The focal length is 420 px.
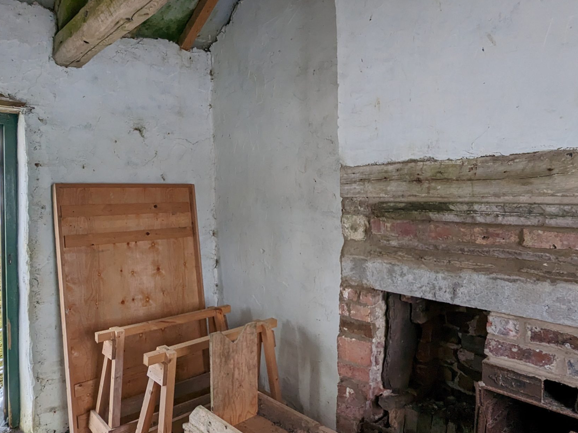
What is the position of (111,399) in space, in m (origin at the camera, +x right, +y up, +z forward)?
(-0.93, -0.95, 2.12)

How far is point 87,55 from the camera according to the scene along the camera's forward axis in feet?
7.16

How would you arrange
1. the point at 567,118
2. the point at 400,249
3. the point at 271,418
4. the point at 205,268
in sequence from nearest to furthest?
the point at 567,118 < the point at 400,249 < the point at 271,418 < the point at 205,268

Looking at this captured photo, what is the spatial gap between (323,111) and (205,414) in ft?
5.09

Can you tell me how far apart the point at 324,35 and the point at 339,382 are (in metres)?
1.74

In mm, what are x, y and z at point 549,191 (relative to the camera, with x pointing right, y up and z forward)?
(762, 74, 1283)

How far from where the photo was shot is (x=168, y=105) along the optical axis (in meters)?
2.78

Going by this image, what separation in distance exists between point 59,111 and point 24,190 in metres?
0.50

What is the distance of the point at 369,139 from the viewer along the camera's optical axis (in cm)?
171

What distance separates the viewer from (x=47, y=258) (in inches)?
90.3

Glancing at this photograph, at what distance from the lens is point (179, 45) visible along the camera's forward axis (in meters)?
2.81

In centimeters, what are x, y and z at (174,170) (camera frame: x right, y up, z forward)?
(-79, 32, 283)

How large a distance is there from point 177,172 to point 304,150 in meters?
1.01

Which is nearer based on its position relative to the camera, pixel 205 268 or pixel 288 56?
pixel 288 56

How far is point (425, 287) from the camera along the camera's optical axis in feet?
5.30

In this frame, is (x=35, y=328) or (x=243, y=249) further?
(x=243, y=249)

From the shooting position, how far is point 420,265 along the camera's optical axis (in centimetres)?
163

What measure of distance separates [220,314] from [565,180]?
1.96 m

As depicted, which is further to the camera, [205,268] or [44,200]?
[205,268]

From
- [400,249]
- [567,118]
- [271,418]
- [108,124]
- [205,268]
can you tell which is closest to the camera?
[567,118]

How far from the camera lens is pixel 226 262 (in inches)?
116

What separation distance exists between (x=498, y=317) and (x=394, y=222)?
504mm

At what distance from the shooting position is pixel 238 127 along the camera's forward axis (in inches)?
108
